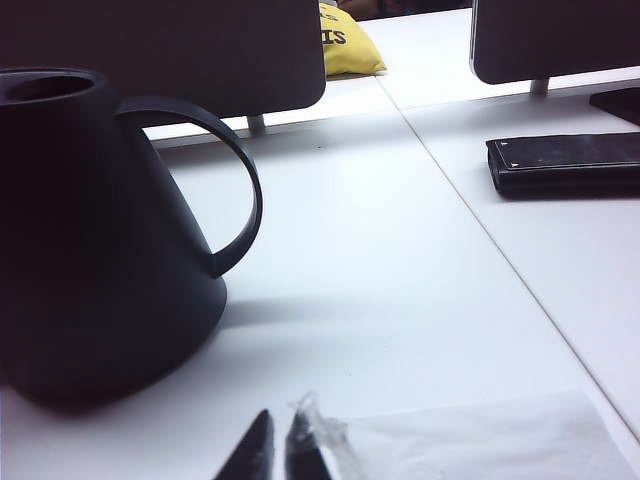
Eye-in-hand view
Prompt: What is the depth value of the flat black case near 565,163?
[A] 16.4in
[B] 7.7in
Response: A

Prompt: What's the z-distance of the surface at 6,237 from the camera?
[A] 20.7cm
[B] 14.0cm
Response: A

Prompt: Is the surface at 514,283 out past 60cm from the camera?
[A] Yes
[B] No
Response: B

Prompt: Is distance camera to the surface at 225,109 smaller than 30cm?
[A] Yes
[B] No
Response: B

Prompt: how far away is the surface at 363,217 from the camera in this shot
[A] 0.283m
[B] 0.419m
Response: B

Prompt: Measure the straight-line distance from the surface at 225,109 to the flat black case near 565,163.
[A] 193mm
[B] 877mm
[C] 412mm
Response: C

